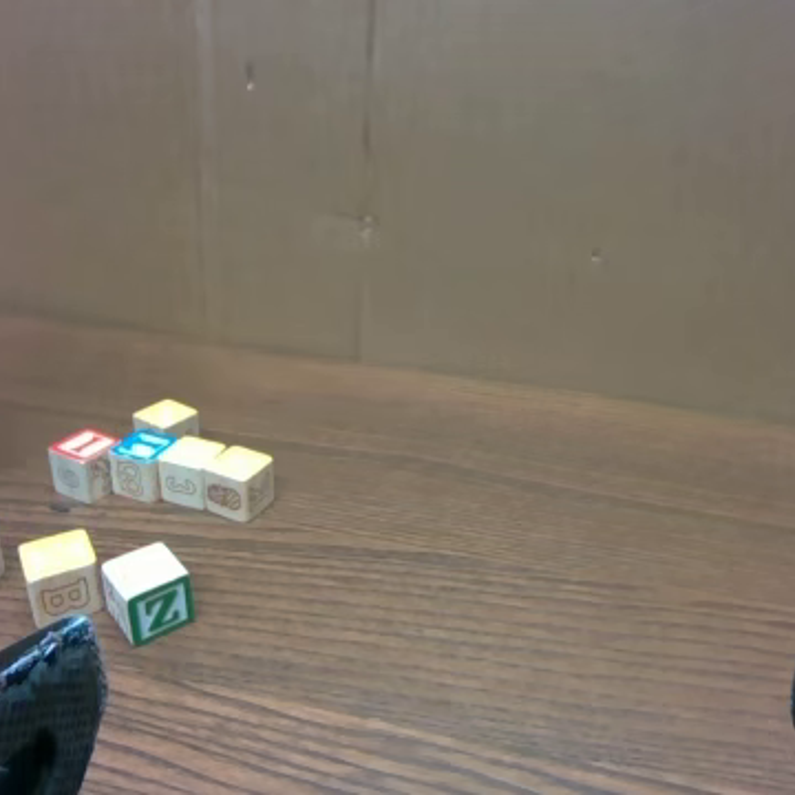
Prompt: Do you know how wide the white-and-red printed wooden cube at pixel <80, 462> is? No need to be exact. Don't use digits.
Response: three centimetres

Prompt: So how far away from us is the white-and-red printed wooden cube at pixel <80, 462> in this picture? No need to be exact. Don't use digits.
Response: forty-one centimetres

